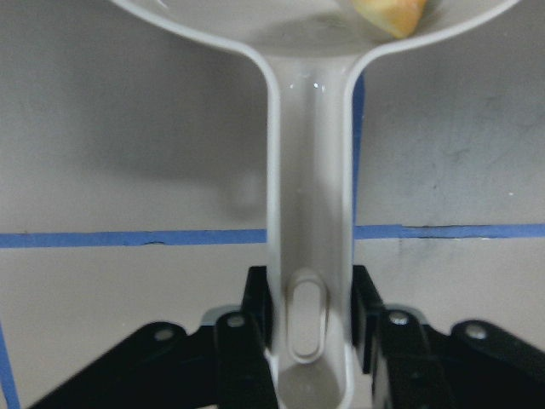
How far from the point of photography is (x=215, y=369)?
0.09m

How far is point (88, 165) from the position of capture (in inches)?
9.46

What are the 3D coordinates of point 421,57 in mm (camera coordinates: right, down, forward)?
(89, -89, 241)

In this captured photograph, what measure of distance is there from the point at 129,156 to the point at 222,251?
0.275 ft

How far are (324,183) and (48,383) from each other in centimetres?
25.1

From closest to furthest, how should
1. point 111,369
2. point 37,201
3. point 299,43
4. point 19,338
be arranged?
1. point 111,369
2. point 299,43
3. point 37,201
4. point 19,338

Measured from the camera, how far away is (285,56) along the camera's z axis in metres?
0.17

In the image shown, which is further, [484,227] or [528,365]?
[484,227]

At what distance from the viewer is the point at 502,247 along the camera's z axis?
0.910ft

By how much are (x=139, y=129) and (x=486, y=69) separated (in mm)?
218

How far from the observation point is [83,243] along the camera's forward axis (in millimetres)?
252

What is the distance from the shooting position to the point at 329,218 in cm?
15.7

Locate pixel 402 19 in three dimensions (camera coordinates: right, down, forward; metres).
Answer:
(0.057, -0.083, 0.178)

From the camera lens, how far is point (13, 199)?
242mm

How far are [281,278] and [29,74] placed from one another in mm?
191

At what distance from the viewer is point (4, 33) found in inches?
8.63

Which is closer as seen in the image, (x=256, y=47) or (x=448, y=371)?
(x=448, y=371)

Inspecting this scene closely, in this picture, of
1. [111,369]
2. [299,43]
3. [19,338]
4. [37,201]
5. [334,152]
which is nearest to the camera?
[111,369]

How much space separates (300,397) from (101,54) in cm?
20.8

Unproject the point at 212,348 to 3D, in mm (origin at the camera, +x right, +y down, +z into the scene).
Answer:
(-17, 38, 105)

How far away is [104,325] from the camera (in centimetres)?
26.6

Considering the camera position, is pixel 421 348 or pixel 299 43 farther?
pixel 299 43
